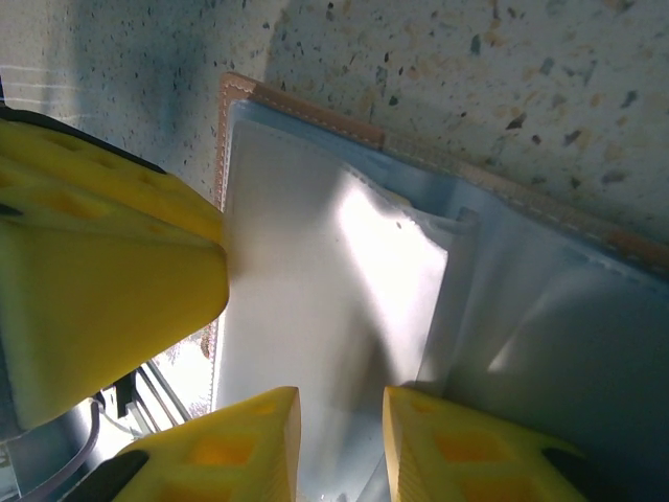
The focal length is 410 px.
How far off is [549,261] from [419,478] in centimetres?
3.8

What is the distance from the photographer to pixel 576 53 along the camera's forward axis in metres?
0.06

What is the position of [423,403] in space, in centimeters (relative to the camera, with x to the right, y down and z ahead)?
(1.7, 2.9, 8.0)

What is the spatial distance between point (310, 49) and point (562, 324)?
0.08 m

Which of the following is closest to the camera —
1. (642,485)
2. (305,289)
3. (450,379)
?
(642,485)

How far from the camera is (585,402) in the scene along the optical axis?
2.53 inches

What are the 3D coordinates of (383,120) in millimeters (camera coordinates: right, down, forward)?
(10, -28, 87)

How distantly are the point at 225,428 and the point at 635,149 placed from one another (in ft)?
0.25

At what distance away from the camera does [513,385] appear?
72mm

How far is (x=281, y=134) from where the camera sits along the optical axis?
0.10m

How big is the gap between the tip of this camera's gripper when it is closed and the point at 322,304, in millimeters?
25

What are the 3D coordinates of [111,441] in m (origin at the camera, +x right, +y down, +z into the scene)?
(-0.197, 0.164, 0.355)

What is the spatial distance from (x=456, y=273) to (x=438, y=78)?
0.04 meters

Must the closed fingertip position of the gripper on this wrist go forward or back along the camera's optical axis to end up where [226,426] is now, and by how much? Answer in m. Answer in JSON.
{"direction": "back", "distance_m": 0.021}

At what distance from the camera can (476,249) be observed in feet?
0.24

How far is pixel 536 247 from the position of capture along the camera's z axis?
65 millimetres

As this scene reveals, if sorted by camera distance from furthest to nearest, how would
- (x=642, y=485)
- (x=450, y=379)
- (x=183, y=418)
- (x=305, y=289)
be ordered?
(x=183, y=418) > (x=305, y=289) > (x=450, y=379) > (x=642, y=485)

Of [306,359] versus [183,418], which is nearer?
[306,359]

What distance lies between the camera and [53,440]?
0.41 meters

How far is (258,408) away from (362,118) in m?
0.06

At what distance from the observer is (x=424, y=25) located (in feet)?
0.25

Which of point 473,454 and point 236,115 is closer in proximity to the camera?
point 473,454

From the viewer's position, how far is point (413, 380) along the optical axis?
0.09 meters

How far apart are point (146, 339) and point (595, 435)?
79mm

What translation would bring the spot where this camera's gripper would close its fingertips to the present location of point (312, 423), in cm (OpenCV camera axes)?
(-0.8, 1.3, 2.4)

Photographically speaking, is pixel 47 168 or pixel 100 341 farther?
pixel 47 168

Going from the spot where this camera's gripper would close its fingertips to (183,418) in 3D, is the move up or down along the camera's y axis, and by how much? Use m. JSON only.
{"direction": "down", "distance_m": 0.053}
